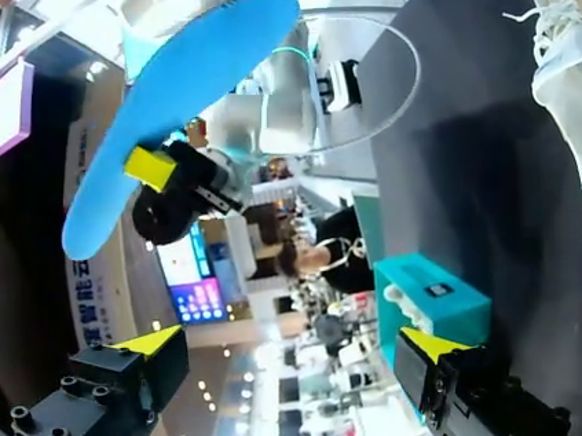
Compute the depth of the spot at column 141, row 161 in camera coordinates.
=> 19.1 cm
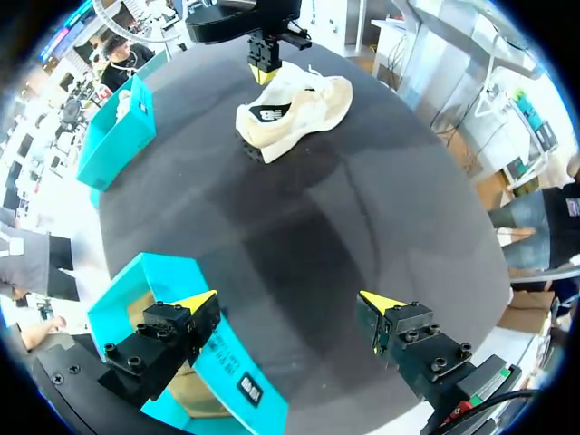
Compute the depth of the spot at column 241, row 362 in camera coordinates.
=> 25.7 cm
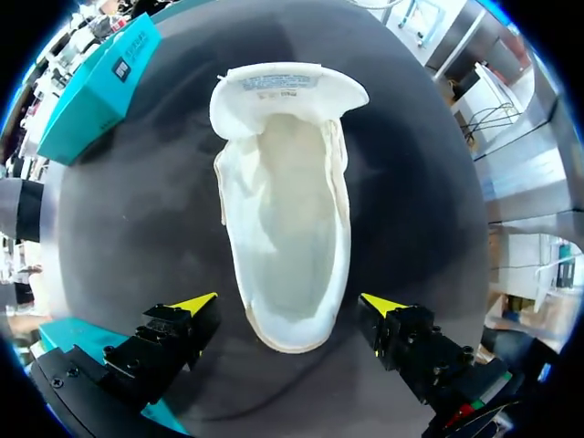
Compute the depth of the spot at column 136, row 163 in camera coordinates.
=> 22.4 cm
